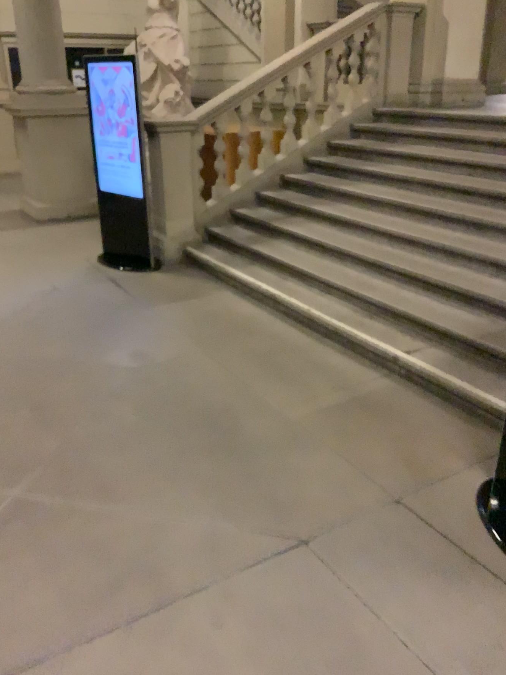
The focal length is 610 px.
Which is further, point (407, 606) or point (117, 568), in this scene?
point (117, 568)

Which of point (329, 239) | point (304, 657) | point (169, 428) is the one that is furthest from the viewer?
point (329, 239)

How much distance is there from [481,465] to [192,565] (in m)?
1.40

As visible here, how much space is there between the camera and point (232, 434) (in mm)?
3095

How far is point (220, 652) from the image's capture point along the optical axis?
1927 millimetres

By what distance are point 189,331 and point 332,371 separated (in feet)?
3.69

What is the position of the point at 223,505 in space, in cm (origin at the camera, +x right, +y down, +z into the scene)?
(-12, 70, 259)

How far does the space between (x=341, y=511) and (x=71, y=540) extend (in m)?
1.07

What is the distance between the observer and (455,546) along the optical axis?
2342 mm

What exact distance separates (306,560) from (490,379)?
1567 millimetres

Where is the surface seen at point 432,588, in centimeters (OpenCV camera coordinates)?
(62, 87, 216)

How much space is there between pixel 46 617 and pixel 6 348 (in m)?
2.38

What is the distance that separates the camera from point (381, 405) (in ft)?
11.0

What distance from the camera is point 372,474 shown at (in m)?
2.77

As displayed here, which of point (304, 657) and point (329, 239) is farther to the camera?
point (329, 239)

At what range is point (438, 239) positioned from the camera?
4.27m

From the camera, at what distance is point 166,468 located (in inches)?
111

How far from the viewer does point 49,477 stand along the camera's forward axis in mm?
2760

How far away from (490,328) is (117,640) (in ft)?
8.52

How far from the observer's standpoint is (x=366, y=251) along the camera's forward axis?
4627 mm

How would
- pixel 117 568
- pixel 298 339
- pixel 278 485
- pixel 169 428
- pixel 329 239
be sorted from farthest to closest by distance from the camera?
pixel 329 239 → pixel 298 339 → pixel 169 428 → pixel 278 485 → pixel 117 568

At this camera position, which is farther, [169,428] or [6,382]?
[6,382]

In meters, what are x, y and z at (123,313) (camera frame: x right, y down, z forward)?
(-0.98, -0.18, 4.64)
